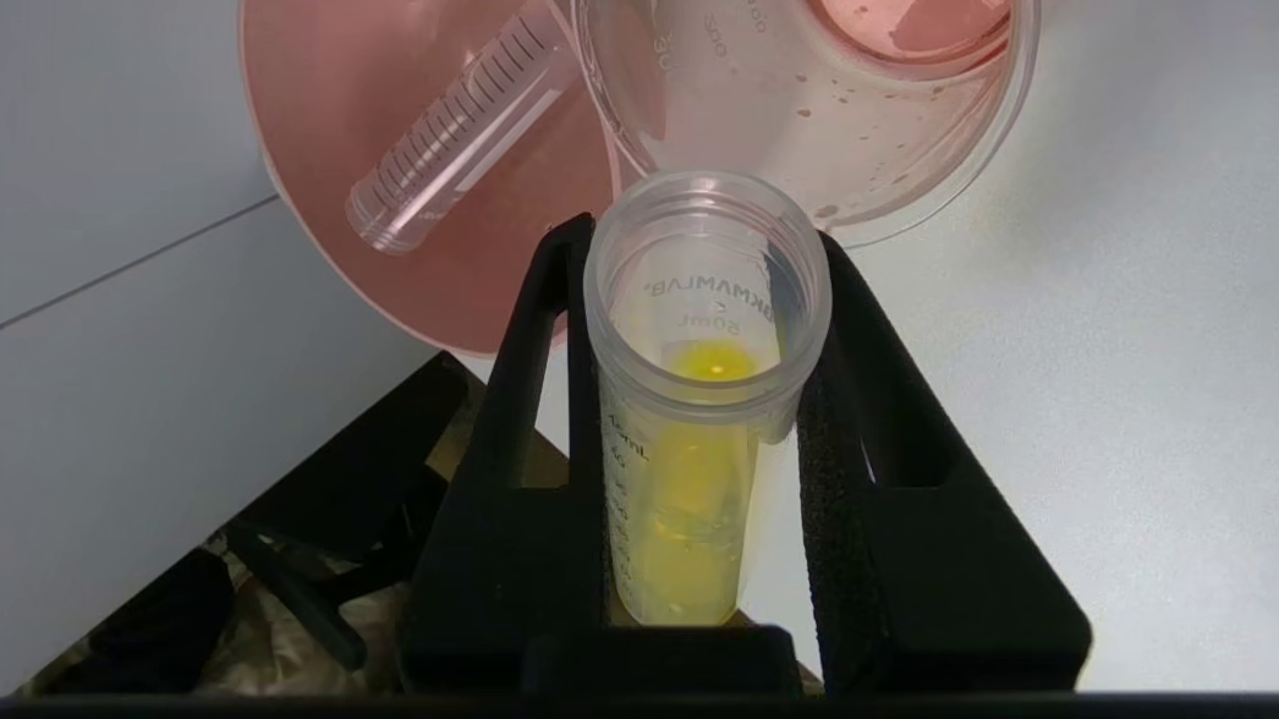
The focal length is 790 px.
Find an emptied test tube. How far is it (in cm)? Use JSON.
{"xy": [517, 75], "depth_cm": 24.6}
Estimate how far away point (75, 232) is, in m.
0.336
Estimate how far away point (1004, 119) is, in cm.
12.0
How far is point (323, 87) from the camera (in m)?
0.283
